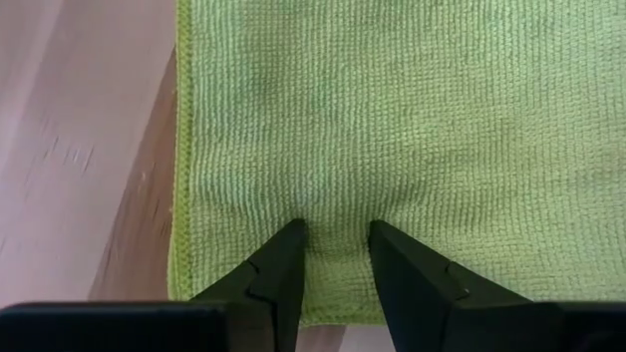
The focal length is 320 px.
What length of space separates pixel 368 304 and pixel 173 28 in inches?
4.44

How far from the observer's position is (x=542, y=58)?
0.12 m

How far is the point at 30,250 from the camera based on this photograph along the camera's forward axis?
105mm

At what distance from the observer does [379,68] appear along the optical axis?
0.373 ft

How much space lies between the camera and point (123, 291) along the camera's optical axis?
10.5 cm

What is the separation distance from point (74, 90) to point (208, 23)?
50mm

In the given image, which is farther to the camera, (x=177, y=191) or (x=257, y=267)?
(x=177, y=191)

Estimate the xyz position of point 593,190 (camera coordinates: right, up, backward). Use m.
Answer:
(0.098, -0.005, -0.112)

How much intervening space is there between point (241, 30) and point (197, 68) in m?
0.02

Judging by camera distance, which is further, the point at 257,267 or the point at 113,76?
the point at 113,76

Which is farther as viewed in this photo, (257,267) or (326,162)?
(326,162)

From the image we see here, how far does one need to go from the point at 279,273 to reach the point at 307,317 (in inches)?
1.91

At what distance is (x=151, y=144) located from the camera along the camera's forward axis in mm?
107

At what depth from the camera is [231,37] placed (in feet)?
0.36

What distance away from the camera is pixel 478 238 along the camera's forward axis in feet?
0.36

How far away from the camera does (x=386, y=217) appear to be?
0.11 metres

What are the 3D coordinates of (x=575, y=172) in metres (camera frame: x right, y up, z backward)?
(0.093, 0.001, -0.112)

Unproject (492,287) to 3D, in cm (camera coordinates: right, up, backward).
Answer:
(3.5, -2.2, -6.2)

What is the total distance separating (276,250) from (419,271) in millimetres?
33

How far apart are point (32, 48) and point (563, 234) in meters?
0.19

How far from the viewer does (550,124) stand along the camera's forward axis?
0.374 ft
